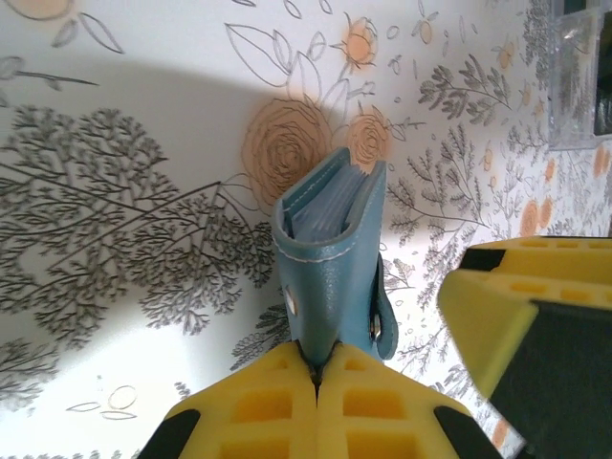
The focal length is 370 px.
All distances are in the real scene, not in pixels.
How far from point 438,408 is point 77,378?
90 millimetres

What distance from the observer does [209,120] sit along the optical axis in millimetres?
109

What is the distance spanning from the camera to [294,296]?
0.076 metres

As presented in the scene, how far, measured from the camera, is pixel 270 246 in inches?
5.17

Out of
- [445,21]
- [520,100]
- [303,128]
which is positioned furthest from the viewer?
[520,100]

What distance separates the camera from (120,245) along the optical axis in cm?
9.8

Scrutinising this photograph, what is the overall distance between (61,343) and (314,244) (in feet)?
0.235

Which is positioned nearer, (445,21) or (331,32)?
(331,32)

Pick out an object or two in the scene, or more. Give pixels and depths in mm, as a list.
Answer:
- card holder (329,268): 70 mm

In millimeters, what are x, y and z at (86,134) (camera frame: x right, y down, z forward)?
(-54, -23, 89)

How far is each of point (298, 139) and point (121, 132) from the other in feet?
0.193

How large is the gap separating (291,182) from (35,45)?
3.09 inches

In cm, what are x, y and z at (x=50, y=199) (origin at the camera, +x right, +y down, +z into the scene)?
(-6.1, -0.7, 8.6)

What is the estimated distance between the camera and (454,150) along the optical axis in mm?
207

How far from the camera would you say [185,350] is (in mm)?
116

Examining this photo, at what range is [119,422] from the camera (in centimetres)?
10.5

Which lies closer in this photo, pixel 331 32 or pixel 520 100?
pixel 331 32

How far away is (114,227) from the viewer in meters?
0.096
